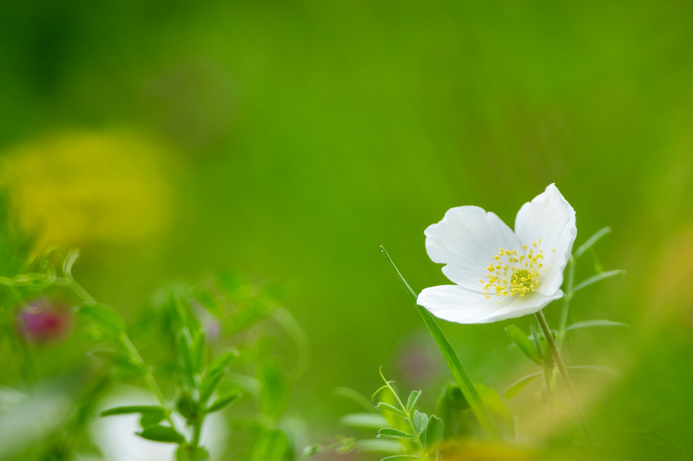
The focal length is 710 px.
For the log: distance between the white petal at (479, 304) and the small green leaflet at (101, 316)?
A: 10 cm
B: 16 cm
C: 24 cm
D: 38 cm
A
Could you check if the small green leaflet at (101, 316) is closer to the camera than 9 cm?
A: No
B: Yes
A
From where this photo was taken, how far away is the white petal at (479, 304)?
A: 9 cm
B: 6 cm
C: 19 cm
D: 13 cm
C
Could you estimate how far the white flower at (500, 260) is from the camera?
A: 10 cm
B: 20 cm
C: 14 cm
B
Would you say the flower center at (515, 272) sits under 10 cm away from the camera?
A: Yes
B: No
B
